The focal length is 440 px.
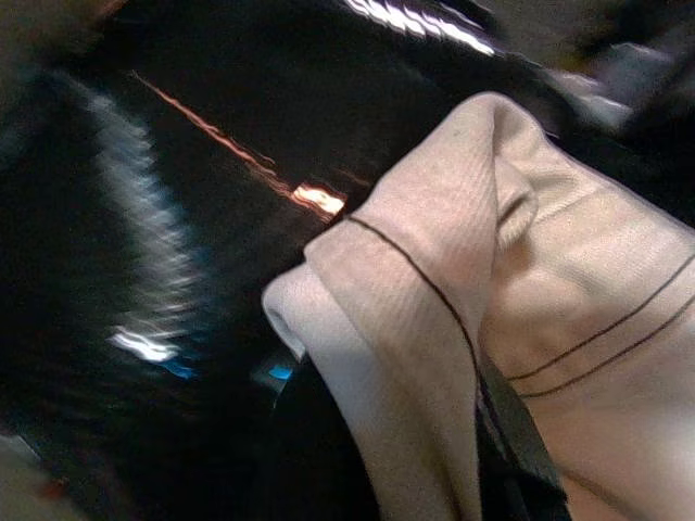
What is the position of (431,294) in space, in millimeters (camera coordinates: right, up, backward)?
(11, -5, -61)

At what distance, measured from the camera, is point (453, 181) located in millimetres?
75

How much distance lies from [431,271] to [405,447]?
0.024 metres

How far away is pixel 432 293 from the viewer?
0.200 feet

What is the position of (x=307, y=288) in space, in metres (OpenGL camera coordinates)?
(-0.007, -0.004, -0.068)

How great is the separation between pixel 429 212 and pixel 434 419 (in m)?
0.031

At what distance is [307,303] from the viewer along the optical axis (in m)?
0.066

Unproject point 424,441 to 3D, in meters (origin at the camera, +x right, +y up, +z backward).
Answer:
(0.010, -0.025, -0.061)

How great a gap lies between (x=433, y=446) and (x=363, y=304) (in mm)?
22

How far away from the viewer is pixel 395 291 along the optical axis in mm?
60

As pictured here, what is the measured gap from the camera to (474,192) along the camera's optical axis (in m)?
0.073

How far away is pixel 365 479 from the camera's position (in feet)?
0.184

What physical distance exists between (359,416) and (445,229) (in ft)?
0.099

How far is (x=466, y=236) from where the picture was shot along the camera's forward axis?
69 mm

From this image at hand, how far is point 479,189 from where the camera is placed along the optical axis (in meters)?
0.073

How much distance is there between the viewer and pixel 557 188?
3.95 inches
